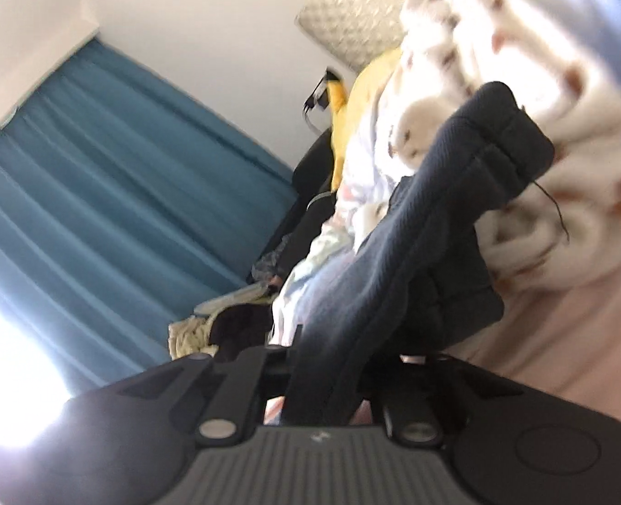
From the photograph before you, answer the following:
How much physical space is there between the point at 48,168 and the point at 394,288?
2.131 meters

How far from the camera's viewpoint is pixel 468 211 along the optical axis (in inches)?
2.63

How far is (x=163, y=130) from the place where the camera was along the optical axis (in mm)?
1784

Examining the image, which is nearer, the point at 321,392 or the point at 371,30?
the point at 321,392

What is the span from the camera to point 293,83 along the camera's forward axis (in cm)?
142.1

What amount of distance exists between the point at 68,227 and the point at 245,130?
1.156m

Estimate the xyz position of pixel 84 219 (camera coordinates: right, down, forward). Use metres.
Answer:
(-1.200, -0.172, 1.527)

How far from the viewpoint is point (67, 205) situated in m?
1.500

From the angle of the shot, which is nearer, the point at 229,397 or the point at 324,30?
the point at 229,397

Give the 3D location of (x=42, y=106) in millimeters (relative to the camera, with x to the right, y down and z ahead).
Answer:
(-1708, -924, 1526)

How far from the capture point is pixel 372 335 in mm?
73

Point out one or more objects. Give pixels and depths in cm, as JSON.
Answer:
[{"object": "ribbed cuff", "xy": [496, 138], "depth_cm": 6.3}]

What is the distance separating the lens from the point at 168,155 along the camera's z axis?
1.768m

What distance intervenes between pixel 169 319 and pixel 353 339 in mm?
1715

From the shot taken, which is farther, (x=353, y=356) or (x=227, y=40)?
(x=227, y=40)

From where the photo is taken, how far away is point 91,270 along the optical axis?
58.81 inches

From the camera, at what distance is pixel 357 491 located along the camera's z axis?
4.2 centimetres

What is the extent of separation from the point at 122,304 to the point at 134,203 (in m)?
0.538
